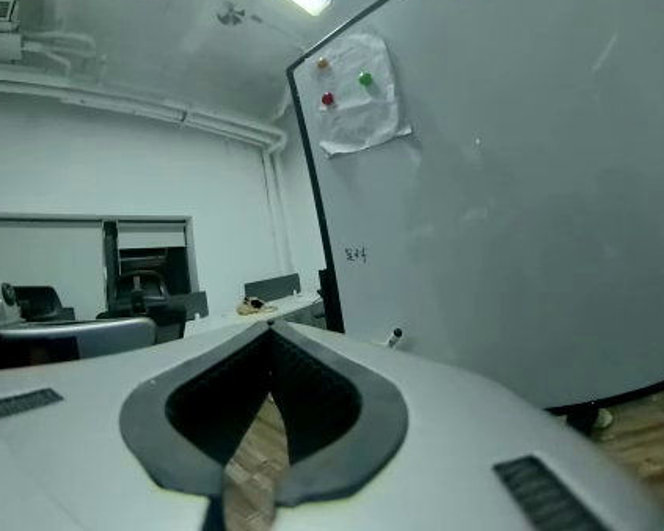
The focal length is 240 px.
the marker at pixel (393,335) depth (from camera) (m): 0.43
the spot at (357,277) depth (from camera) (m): 0.51
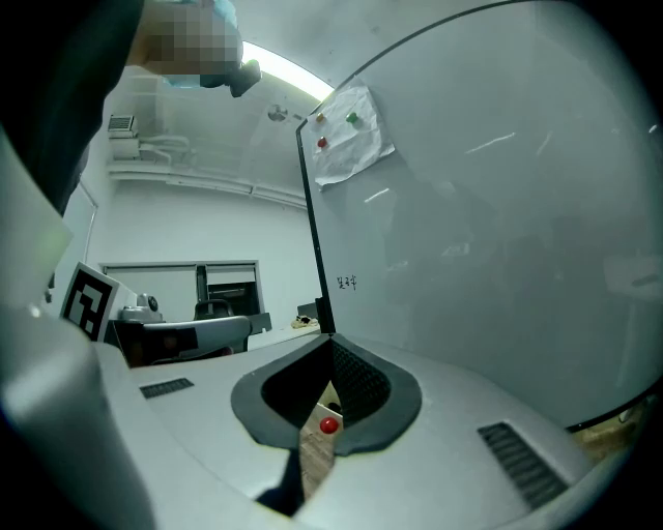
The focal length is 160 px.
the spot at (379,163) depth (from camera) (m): 0.25
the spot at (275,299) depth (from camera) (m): 2.19
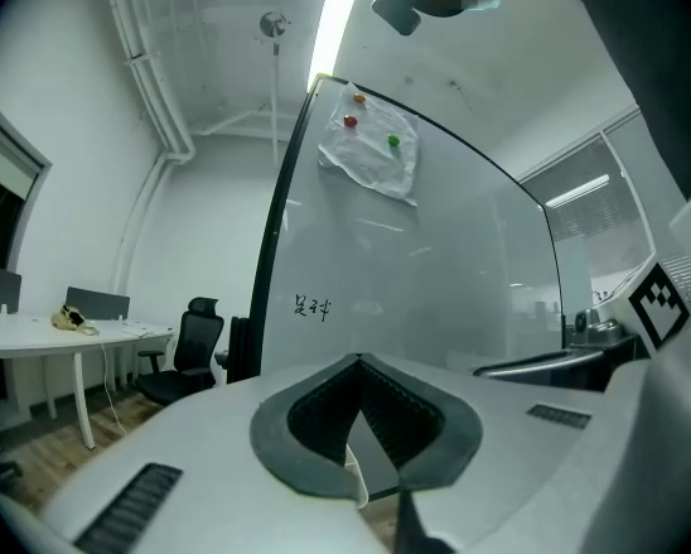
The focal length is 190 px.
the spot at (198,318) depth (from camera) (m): 1.42
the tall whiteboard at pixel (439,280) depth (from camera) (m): 0.33
